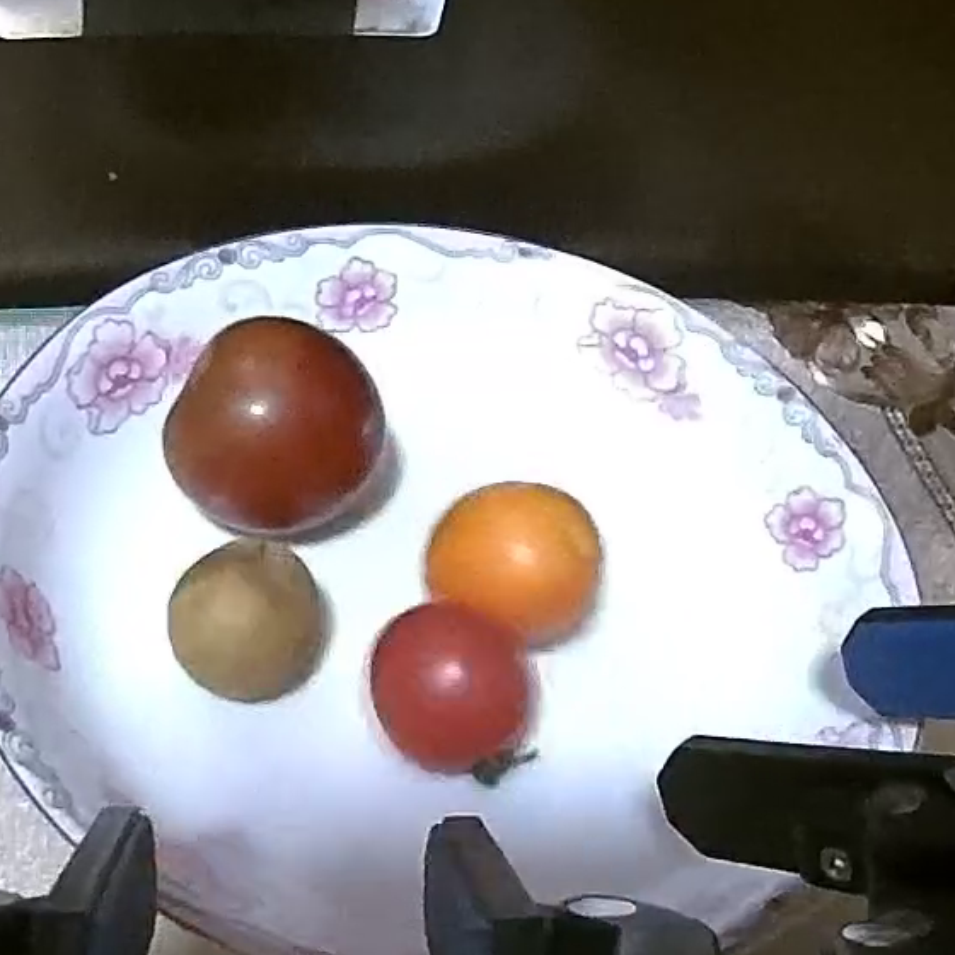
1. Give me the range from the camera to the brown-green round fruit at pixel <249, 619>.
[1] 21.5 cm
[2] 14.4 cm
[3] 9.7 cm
[1] 21.5 cm
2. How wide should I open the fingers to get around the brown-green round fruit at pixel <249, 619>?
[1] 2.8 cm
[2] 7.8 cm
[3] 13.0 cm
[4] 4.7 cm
[1] 2.8 cm
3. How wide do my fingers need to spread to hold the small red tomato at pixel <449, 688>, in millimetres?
27 mm.
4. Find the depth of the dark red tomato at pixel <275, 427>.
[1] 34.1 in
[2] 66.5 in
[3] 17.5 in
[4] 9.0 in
[4] 9.0 in
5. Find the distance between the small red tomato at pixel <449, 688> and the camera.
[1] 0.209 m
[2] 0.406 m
[1] 0.209 m
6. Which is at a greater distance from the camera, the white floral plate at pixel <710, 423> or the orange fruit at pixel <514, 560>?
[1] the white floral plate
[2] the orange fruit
[1] the white floral plate
